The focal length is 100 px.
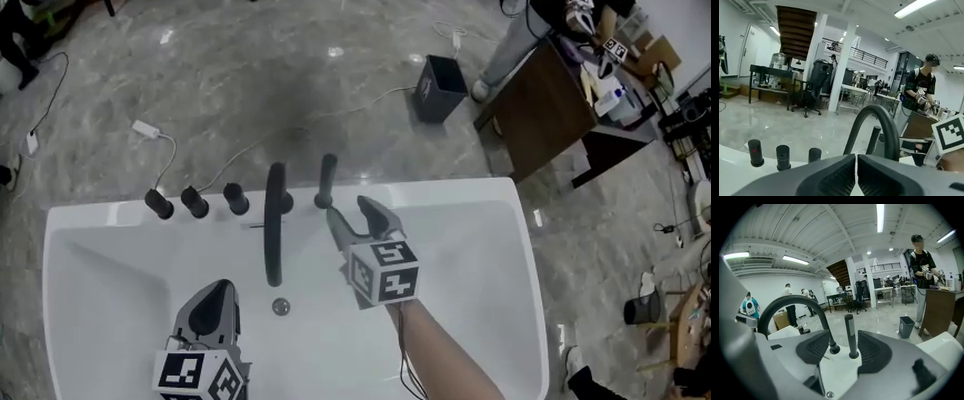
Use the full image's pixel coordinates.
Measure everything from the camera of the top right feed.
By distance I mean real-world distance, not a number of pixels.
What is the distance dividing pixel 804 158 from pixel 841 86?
6.824 ft

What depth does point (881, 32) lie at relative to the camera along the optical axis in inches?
112.25

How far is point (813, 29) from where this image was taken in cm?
324.1

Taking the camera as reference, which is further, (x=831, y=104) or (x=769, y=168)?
(x=831, y=104)

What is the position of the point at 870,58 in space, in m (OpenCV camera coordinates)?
(1.603, -2.269, 5.521)

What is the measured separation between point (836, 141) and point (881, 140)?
2.247 ft

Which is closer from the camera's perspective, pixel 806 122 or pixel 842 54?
pixel 806 122

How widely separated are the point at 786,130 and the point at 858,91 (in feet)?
6.57

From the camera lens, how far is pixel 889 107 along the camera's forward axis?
330.2 centimetres

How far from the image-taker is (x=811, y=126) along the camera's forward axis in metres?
1.86

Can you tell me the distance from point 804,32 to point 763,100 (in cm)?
261.5

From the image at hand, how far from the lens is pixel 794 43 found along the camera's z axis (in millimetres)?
3775

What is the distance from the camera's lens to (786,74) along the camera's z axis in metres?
2.17

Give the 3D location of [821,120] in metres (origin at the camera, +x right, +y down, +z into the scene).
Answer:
(-0.424, 0.483, 2.198)

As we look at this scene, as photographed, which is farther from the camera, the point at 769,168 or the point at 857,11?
the point at 857,11

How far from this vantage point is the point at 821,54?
4195 mm

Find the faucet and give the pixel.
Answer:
(890, 131)

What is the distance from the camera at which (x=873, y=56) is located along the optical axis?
214.76 inches
